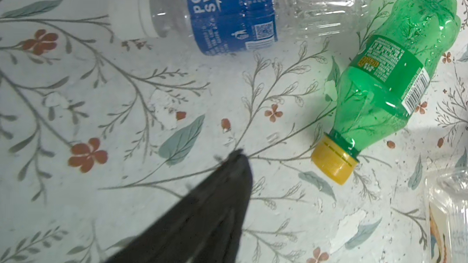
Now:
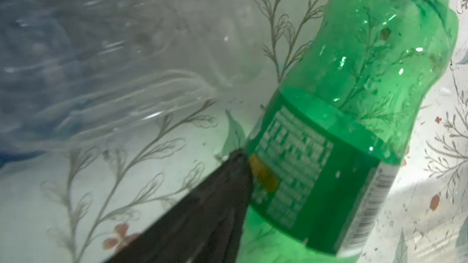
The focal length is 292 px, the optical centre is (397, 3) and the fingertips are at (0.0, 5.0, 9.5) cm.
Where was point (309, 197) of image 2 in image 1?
[392, 70]
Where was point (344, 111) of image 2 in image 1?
[408, 42]
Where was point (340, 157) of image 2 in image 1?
[406, 57]
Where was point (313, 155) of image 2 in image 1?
[394, 54]
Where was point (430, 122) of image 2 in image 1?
[439, 91]
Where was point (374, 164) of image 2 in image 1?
[420, 66]
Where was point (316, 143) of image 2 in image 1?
[396, 49]
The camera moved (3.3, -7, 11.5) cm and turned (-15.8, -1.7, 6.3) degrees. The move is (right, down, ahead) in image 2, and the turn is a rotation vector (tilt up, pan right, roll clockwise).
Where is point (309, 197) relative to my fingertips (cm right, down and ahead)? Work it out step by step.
In image 1: (392, 70)
Lens distortion: small
With the camera's turn undone = (392, 70) rotated by (15.8, 1.7, -6.3) degrees = (404, -12)
Shift in y = -12 - 197 = -209 px
Pixels from centre = -12 - 3 = -15 px
Depth = (focal length × move down - pixels from centre × move ahead) / shift = (292 × (-7) - (-15) × 11.5) / (-209) = (-2044 - (-172.5)) / (-209) = -1871.5 / (-209) = 9.0 cm
Right of the camera ≈ -2.7 cm
Down from the camera ≈ 5.6 cm
From the fingertips = (right, down, depth) - fingertips = (-2.7, 5.6, 9.0) - (0.0, 5.0, 9.5) = (-2.7, 0.6, -0.5) cm
Would closing now pinch that exact spot? maybe
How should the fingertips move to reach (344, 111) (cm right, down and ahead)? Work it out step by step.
In image 1: (408, 42)
Lens distortion: small
With the camera's turn undone = (408, 42) rotated by (15.8, 1.7, -6.3) degrees = (417, -41)
Shift in y = -41 - 111 = -152 px
Pixels from centre = -41 - 3 = -44 px
Depth = (focal length × move down - pixels from centre × move ahead) / shift = (292 × (-7) - (-44) × 11.5) / (-152) = (-2044 - (-506)) / (-152) = -1538 / (-152) = 10.1 cm
Right of the camera ≈ -1.8 cm
Down from the camera ≈ 3.5 cm
From the fingertips = (right, down, depth) - fingertips = (-1.8, 3.5, 10.1) - (0.0, 5.0, 9.5) = (-1.8, -1.5, 0.6) cm
Would closing now pinch that exact spot? maybe
